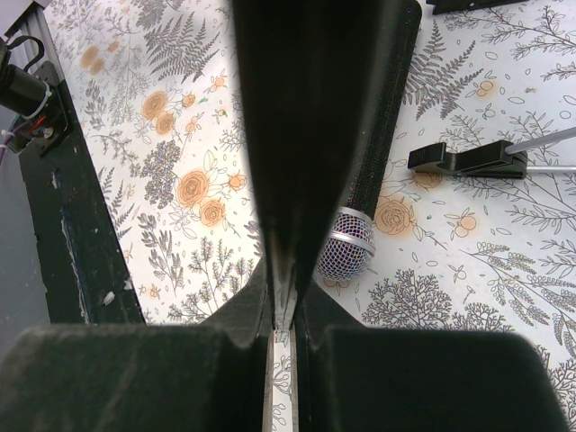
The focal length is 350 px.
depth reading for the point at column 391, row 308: 24.9 centimeters
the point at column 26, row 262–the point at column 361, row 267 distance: 44.9 centimeters
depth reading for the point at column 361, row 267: 23.9 centimeters
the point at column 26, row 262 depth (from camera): 45.8 centimeters
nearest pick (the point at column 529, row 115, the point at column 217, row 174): the point at column 529, row 115
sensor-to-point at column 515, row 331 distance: 21.4 centimeters
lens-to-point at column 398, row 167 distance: 27.7 centimeters
